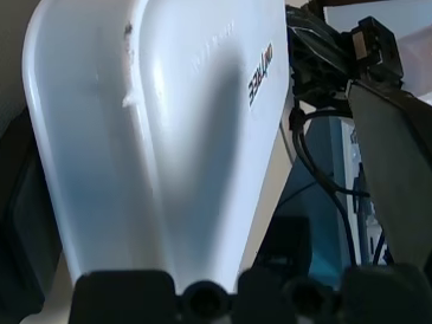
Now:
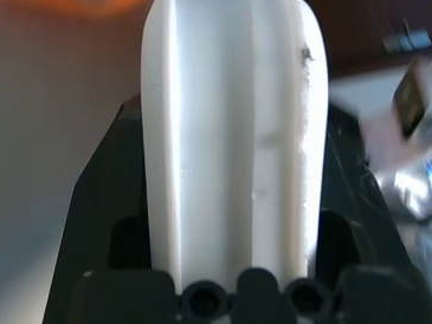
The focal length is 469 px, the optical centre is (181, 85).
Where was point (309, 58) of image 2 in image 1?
moved
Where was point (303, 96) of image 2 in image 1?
moved
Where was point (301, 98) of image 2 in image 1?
moved
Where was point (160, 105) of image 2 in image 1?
moved
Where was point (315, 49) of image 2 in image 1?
moved
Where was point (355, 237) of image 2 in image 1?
on the gripper
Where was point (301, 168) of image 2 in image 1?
moved
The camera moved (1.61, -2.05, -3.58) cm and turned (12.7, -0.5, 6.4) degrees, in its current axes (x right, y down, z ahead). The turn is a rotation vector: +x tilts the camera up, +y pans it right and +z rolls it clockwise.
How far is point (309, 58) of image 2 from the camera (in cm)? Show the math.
Match in image 1: it moved, so can't triangulate
Estimated depth ≈ 6.9 cm
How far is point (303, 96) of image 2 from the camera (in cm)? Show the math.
Match in image 1: it moved, so can't triangulate
Estimated depth ≈ 6.9 cm
